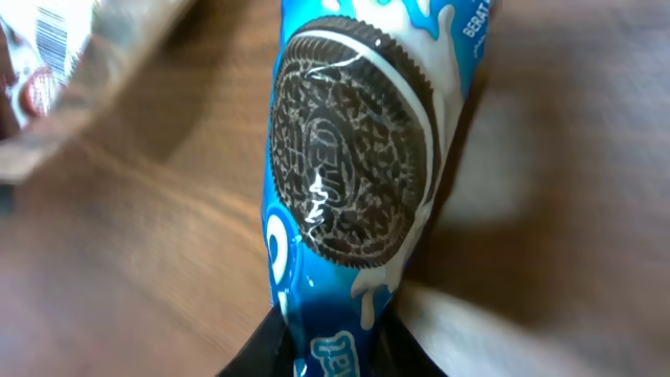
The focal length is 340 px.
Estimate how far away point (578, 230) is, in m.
0.08
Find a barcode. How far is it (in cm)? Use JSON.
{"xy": [52, 26], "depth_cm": 9.9}
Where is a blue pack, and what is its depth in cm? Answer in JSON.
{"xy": [378, 59], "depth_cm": 6.0}
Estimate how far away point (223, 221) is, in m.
0.15
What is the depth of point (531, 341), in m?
0.09
